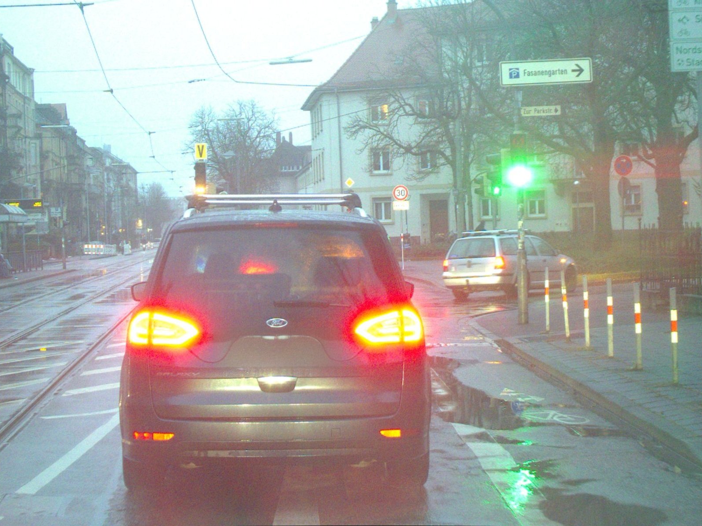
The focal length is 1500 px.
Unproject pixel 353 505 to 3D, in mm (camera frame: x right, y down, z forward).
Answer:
(16, 1300, 8112)

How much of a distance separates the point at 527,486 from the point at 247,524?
7.41 feet

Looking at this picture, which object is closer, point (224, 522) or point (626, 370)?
point (224, 522)

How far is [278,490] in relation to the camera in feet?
27.1

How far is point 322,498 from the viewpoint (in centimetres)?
806

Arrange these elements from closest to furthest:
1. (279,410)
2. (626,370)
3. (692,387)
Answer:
(279,410) < (692,387) < (626,370)

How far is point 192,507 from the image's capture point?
318 inches

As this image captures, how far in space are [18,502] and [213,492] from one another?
45.4 inches

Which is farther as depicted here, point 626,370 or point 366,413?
point 626,370

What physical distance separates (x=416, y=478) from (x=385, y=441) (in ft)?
0.98

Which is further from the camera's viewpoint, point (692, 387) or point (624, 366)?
point (624, 366)

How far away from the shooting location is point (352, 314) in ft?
26.5

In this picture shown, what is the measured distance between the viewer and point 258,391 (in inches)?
316

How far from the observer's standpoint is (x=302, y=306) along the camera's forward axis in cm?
810

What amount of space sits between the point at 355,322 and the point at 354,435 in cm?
60

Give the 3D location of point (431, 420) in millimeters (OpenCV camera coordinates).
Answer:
(434, 843, 8112)

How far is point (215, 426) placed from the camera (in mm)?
8005

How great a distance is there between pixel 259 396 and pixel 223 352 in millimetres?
304

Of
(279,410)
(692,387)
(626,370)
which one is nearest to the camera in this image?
(279,410)

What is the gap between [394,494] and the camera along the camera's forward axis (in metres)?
8.56

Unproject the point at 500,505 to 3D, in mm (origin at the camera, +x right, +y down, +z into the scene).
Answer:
(841, 1356, 8458)

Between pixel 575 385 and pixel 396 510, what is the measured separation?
25.1ft

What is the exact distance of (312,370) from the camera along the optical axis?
804 centimetres
